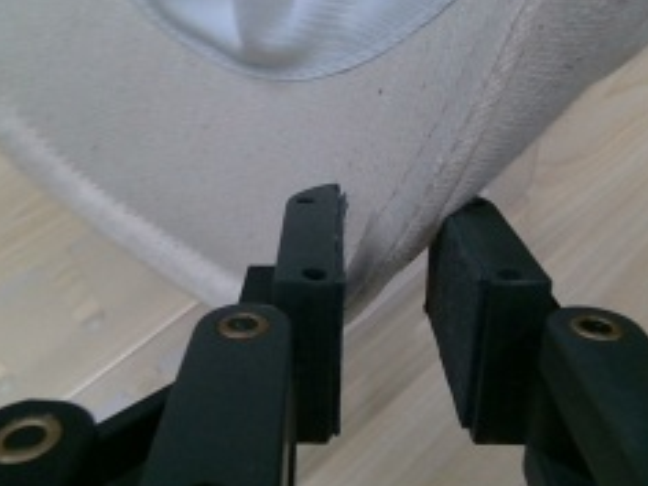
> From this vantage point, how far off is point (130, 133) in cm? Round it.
The camera is 19 centimeters from point (130, 133).
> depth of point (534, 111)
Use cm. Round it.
It's roughly 10 centimeters from the lens.
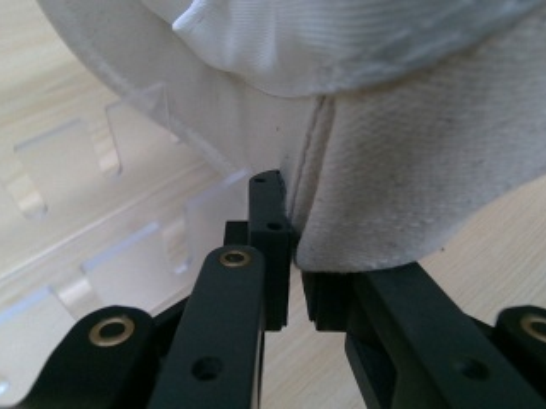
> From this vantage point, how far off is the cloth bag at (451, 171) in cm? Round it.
The camera is 6 centimeters from the cloth bag at (451, 171).
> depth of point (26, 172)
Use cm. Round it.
It's roughly 15 centimeters from the lens.
